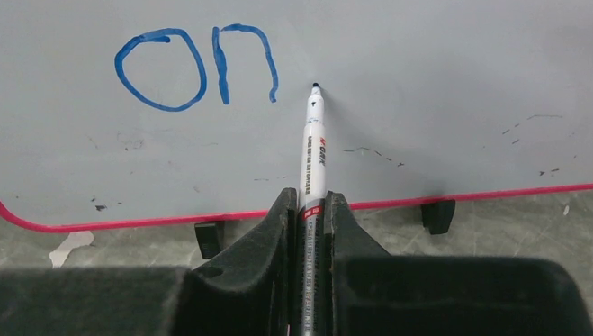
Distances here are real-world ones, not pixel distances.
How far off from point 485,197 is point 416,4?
16.3 cm

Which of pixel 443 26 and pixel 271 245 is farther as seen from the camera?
pixel 443 26

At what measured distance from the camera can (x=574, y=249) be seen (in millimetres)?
294

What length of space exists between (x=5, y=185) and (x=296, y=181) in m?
0.154

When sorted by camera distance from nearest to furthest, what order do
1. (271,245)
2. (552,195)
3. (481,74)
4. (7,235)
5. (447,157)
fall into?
(271,245) → (481,74) → (447,157) → (7,235) → (552,195)

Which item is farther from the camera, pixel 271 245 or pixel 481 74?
pixel 481 74

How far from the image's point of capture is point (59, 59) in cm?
17.3

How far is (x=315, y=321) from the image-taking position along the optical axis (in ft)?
0.335

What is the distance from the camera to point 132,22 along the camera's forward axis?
0.538 feet

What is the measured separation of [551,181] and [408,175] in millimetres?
114

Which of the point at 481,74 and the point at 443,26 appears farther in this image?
the point at 481,74

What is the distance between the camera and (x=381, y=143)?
0.733 ft

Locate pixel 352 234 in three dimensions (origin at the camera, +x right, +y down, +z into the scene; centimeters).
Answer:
(1.5, 1.7, 10.2)

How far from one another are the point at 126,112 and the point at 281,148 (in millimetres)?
79

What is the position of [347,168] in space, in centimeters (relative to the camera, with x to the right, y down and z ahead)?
(3.1, 0.0, 23.5)

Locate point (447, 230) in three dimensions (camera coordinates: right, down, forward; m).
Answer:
(0.109, 0.045, 0.273)

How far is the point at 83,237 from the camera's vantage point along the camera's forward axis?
0.903 feet

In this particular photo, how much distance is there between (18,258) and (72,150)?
0.371 feet

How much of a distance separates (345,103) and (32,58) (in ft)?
0.458

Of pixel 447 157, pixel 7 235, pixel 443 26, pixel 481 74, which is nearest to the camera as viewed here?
pixel 443 26

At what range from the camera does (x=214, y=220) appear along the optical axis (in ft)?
0.841

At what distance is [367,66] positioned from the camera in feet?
0.612

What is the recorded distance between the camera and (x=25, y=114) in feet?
0.626
